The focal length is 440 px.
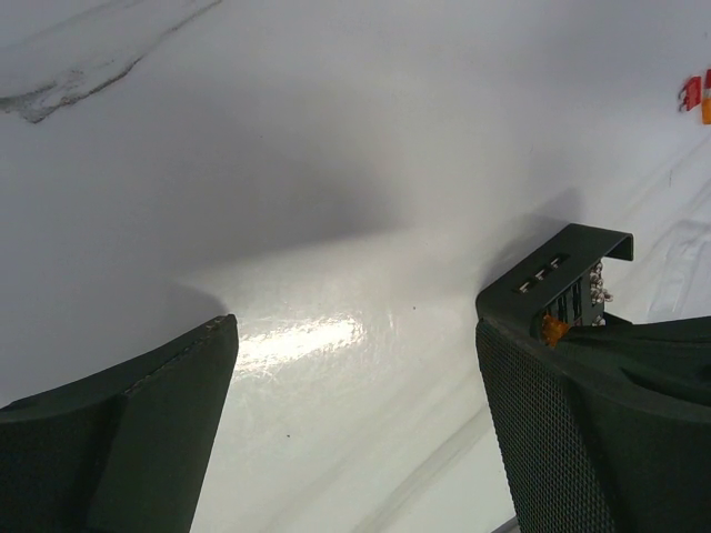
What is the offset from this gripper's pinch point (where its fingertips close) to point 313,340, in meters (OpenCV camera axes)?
(-0.010, 0.011, 0.025)

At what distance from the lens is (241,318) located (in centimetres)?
15.5

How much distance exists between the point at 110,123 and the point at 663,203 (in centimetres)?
35.0

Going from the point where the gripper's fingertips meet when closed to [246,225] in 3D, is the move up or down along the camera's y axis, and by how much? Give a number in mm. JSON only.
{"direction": "up", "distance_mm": 32}

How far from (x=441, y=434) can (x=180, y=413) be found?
0.563 feet

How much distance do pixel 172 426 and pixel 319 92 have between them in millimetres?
112

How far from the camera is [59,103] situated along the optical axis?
0.363 feet

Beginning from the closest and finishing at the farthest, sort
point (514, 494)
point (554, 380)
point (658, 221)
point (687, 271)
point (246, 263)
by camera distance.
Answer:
point (554, 380) < point (514, 494) < point (246, 263) < point (658, 221) < point (687, 271)

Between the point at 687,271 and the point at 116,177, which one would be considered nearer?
the point at 116,177

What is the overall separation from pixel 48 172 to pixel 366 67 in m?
0.105

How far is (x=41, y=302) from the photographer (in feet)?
0.394

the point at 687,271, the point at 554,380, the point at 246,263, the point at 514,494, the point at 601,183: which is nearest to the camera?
the point at 554,380

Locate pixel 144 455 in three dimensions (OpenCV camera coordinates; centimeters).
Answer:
(-4.4, 3.9, 9.0)

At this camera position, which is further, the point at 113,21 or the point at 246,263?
the point at 246,263

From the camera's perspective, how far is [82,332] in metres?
0.128

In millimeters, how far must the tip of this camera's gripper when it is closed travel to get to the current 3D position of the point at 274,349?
32

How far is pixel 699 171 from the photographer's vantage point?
0.330 m

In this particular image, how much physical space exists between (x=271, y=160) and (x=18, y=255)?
0.251 ft

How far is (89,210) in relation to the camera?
121 millimetres

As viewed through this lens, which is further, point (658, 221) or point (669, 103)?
point (658, 221)

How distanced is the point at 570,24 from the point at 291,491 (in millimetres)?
254

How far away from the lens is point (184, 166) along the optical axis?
13.1 cm

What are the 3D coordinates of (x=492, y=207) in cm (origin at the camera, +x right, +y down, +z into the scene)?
(6.7, -3.0, 21.2)

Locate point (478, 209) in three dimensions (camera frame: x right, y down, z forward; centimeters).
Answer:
(5.8, -2.8, 20.7)

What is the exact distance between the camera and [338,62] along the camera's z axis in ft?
0.488

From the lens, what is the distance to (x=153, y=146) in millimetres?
125

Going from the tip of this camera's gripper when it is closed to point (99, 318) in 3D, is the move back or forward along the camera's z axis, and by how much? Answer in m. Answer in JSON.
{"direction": "back", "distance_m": 0.020}
